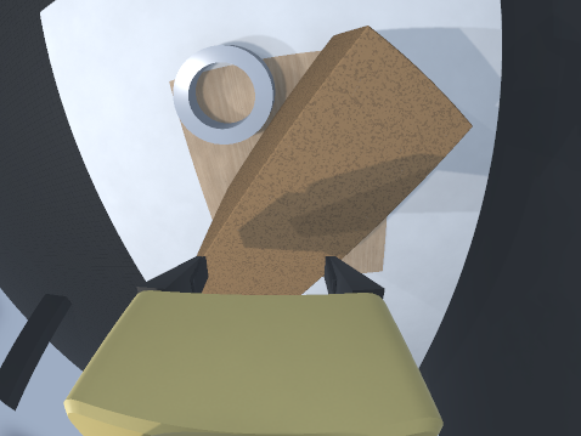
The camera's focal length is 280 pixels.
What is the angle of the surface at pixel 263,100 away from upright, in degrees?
about 90°
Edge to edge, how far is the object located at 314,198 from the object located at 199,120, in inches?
about 0.2 inches
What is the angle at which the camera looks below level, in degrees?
about 55°
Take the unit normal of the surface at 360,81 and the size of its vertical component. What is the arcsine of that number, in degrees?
about 90°
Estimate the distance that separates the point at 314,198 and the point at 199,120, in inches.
about 7.9 inches
